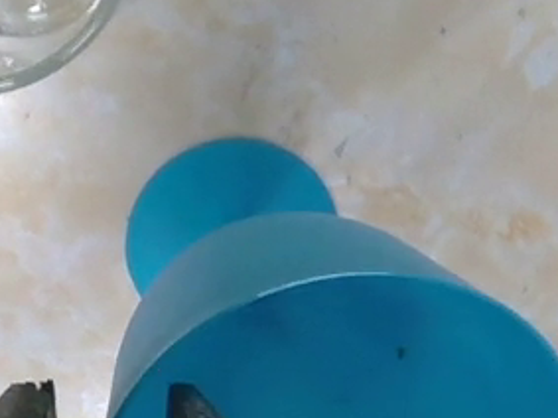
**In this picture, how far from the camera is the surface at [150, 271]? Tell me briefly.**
0.293 m or so.

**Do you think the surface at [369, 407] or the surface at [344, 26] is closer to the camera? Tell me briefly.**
The surface at [369, 407], by the look of it.

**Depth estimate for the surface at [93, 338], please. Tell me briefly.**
Close to 0.301 m.

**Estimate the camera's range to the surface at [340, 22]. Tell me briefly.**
Maybe 0.291 m.

